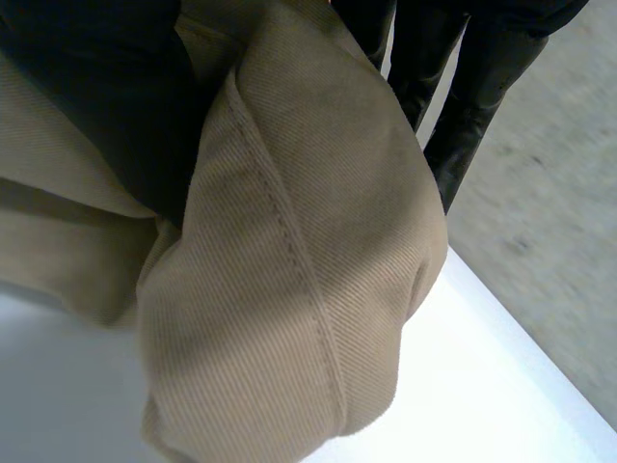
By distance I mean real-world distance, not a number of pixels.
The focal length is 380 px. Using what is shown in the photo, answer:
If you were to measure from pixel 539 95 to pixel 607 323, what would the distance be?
31.2 cm

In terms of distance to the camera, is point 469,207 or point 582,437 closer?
point 582,437

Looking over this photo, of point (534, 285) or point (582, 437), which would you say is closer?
point (582, 437)

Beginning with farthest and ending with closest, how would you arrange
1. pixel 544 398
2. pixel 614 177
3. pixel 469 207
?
1. pixel 469 207
2. pixel 614 177
3. pixel 544 398

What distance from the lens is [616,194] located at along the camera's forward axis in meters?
0.472

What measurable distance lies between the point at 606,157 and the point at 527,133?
0.097 m

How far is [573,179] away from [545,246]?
0.094 m

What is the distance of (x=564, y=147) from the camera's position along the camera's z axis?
1.645 feet

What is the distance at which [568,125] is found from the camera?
1.636 feet

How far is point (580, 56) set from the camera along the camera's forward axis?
1.612 feet

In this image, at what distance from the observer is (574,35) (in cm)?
49.5

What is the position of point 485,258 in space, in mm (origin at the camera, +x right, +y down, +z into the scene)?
(264, 45, 554)

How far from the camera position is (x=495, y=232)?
0.547 metres

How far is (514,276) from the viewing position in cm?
53.3

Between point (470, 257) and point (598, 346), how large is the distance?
0.188 meters

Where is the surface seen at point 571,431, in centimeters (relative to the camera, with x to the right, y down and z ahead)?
(24.5, 18.7, 34.7)

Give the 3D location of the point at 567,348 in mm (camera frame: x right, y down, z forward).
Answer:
(348, 160, 500)

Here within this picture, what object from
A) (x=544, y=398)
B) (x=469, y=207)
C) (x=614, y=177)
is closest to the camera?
(x=544, y=398)

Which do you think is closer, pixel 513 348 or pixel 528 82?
pixel 513 348

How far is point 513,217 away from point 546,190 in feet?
0.176

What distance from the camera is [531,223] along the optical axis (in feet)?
1.713

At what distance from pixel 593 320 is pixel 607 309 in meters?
0.022

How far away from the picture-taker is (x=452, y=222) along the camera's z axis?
57.8 centimetres
